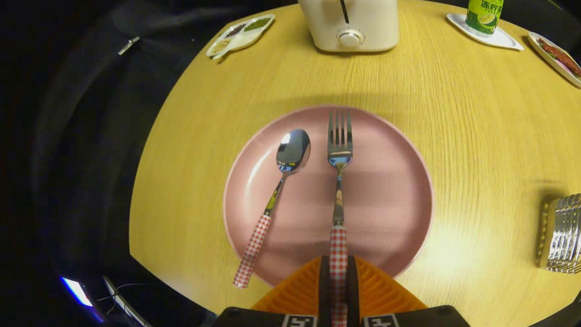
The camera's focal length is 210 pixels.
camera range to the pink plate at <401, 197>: 6.8 inches
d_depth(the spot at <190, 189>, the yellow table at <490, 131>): 5.5 inches
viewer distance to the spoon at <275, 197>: 8.4 inches
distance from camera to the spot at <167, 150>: 14.2 inches
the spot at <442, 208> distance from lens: 6.2 inches
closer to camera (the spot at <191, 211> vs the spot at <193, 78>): The spot at <191, 211>
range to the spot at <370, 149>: 7.9 inches
